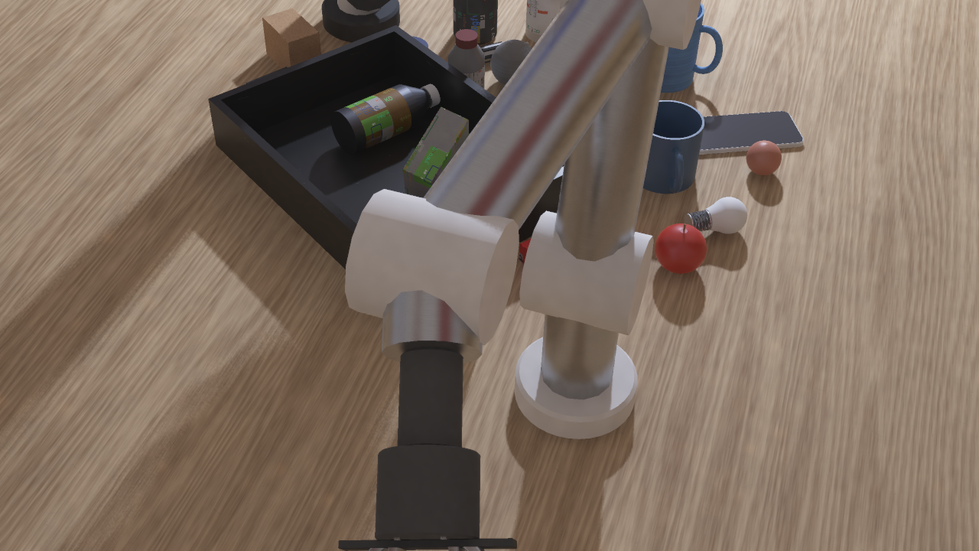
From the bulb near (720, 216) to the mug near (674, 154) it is 0.3 feet.
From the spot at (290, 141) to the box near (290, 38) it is 0.6 feet.
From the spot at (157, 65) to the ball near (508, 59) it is 1.7 feet.
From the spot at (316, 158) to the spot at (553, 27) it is 2.2 feet.
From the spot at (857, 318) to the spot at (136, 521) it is 2.7 feet.
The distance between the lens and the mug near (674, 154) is 4.9 feet.
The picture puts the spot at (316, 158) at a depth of 5.2 feet.
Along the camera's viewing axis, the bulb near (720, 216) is 4.8 feet out.
